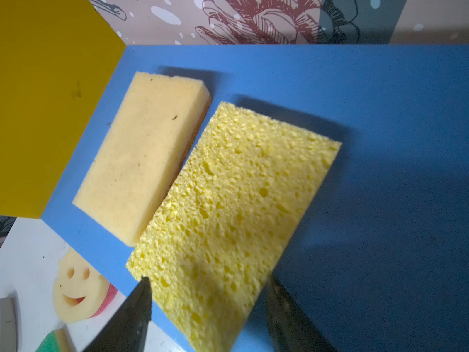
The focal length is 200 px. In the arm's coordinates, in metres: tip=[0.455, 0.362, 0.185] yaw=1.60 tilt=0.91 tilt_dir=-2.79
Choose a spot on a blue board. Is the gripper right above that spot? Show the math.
Blue board: at (384, 268)
Going straight down, the gripper lands at: (211, 284)
Error right in the picture ≈ 0.078 m
Error up in the picture ≈ 0.008 m
Picture right, in the arm's axes = (cos(yaw), sin(yaw)) = (cos(1.60), sin(1.60)) = (-0.029, 1.000)
Picture up, in the arm's axes = (-sin(yaw), cos(yaw)) = (-1.000, -0.029)
Move = error right * picture right + error up * picture up = 0.078 * (-0.029, 1.000) + 0.008 * (-1.000, -0.029) = (-0.010, 0.078) m
New position = tip + move = (0.455, 0.362) + (-0.010, 0.078) = (0.445, 0.440) m
Distance to move = sqrt((-0.010)^2 + 0.078^2) = 0.079 m
Lined up (within 0.02 m)? 0.079 >= 0.02, so no
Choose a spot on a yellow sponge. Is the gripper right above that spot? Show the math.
Yellow sponge: at (218, 233)
Going straight down, the gripper lands at: (211, 284)
Error right in the picture ≈ 0.004 m
Error up in the picture ≈ 0.023 m
Picture right, in the arm's axes = (cos(yaw), sin(yaw)) = (cos(1.60), sin(1.60)) = (-0.029, 1.000)
Picture up, in the arm's axes = (-sin(yaw), cos(yaw)) = (-1.000, -0.029)
Move = error right * picture right + error up * picture up = 0.004 * (-0.029, 1.000) + 0.023 * (-1.000, -0.029) = (-0.023, 0.003) m
New position = tip + move = (0.455, 0.362) + (-0.023, 0.003) = (0.432, 0.365) m
Distance to move = sqrt((-0.023)^2 + 0.003^2) = 0.023 m
Lined up (within 0.02 m)? 0.023 >= 0.02, so no
